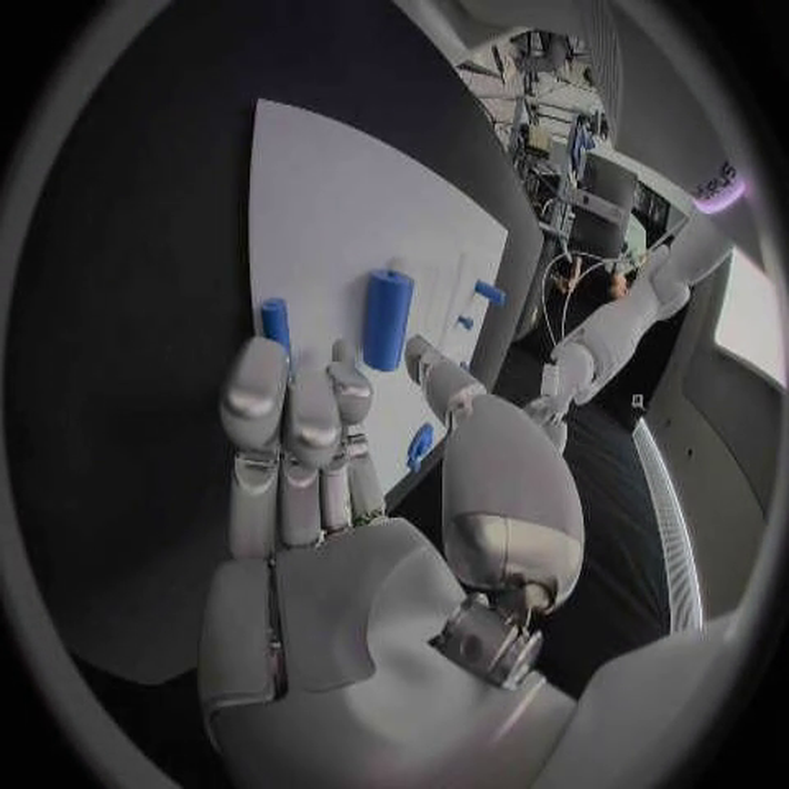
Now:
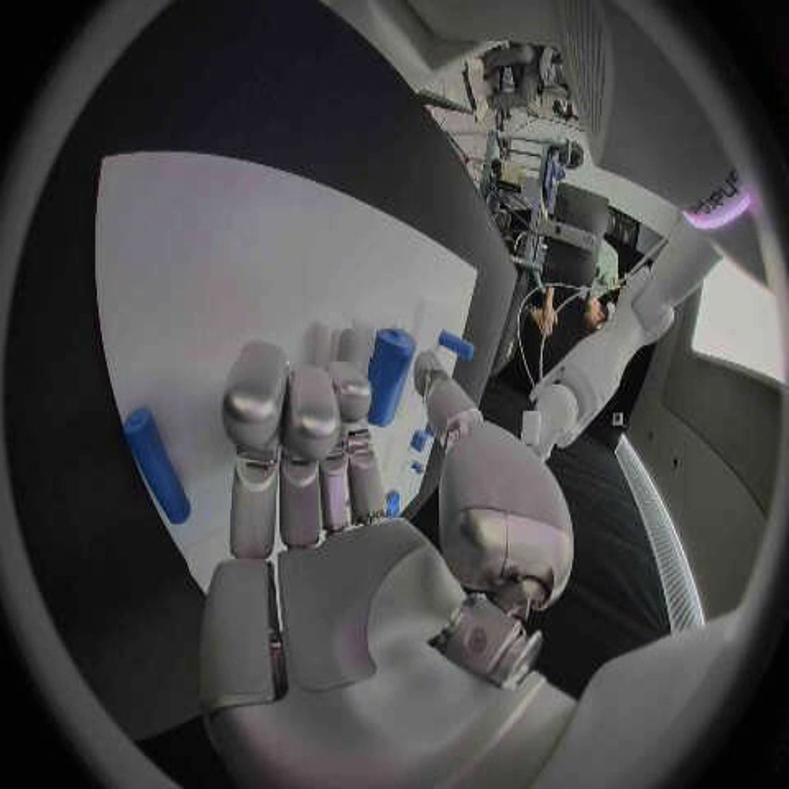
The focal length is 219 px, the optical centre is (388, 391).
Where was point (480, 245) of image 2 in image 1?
[509, 208]
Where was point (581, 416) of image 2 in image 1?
[597, 376]
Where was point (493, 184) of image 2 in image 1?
[522, 149]
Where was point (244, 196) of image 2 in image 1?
[349, 155]
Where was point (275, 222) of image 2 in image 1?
[369, 178]
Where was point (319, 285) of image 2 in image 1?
[395, 229]
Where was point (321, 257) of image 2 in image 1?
[397, 208]
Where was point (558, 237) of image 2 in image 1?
[585, 207]
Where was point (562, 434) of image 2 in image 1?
[580, 390]
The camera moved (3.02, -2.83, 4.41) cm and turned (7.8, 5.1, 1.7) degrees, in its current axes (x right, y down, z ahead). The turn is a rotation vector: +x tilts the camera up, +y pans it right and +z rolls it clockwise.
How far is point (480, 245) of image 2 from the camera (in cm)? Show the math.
Same point in image 1: (509, 208)
Lens distortion: too large to triangulate
Depth: about 29.3 cm
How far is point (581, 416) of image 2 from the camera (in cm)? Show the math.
Same point in image 1: (597, 376)
Lens distortion: too large to triangulate
Depth: about 32.1 cm
